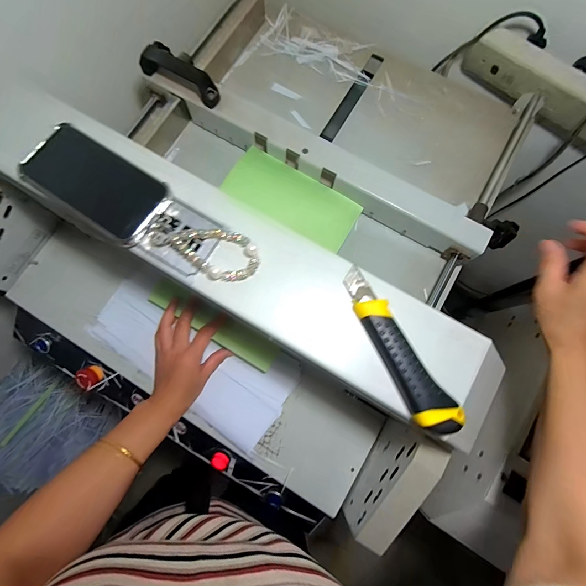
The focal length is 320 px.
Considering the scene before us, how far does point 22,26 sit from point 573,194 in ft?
3.459

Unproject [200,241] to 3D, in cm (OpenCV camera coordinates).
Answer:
(-9.3, -5.1, 31.8)

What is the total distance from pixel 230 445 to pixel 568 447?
38.7 centimetres

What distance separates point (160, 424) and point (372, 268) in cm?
40.1

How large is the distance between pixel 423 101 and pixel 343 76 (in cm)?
15.5

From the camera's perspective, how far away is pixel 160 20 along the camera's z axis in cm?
53.7

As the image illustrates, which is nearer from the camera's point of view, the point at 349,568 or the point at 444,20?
the point at 444,20

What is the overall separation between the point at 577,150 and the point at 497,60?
0.802 feet

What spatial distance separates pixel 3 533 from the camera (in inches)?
11.19

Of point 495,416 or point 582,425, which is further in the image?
point 495,416

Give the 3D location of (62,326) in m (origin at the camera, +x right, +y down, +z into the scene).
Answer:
(-0.387, 0.057, 0.522)

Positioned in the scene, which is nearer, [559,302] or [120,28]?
[559,302]

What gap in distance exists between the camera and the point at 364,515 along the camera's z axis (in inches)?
15.16

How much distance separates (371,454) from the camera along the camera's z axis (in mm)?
458

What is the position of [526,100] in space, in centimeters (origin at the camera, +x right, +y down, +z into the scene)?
(40.9, -33.8, 57.7)

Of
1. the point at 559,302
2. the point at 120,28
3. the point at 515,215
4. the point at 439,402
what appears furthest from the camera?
the point at 515,215

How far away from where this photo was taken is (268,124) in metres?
0.533

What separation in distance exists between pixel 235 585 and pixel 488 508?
377 mm

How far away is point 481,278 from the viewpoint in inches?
39.33

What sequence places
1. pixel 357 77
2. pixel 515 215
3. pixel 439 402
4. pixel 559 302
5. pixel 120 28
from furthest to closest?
1. pixel 515 215
2. pixel 357 77
3. pixel 120 28
4. pixel 559 302
5. pixel 439 402

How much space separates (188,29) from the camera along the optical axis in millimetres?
585

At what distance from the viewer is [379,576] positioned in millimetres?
1077

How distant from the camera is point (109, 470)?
1.143 feet
